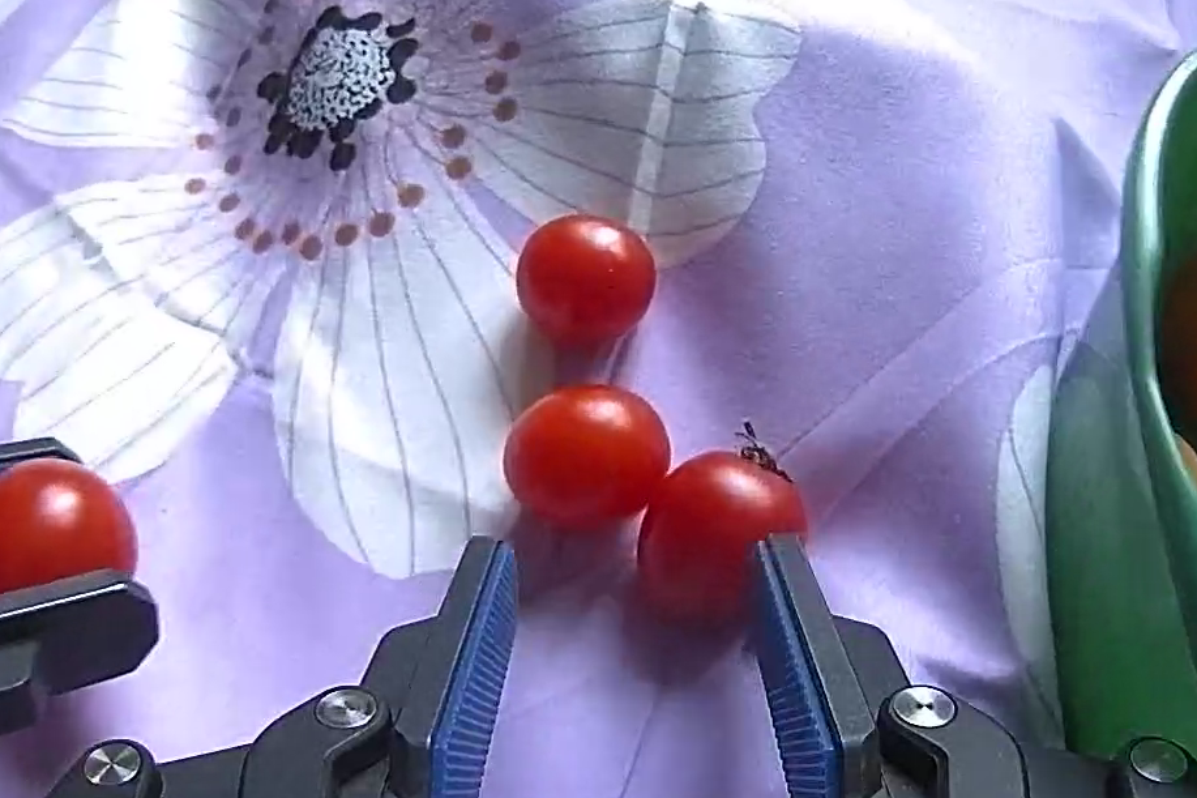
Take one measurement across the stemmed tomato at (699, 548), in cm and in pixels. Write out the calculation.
True size ≈ 3.0 cm
Edges: (653, 606), (766, 466)
Apparent size = √((766 - 653)² + (606 - 466)²) = 180 px
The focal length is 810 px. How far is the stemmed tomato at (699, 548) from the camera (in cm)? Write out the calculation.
Distance = focal length · true size / apparent size = 810 · 3.0 / 180 = 13.5 cm
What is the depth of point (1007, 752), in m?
0.068
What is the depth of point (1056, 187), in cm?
15.5
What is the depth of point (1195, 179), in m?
0.133
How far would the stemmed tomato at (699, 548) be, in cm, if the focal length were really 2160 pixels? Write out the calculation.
Distance = focal length · true size / apparent size = 2160 · 3.0 / 180 = 36.0 cm
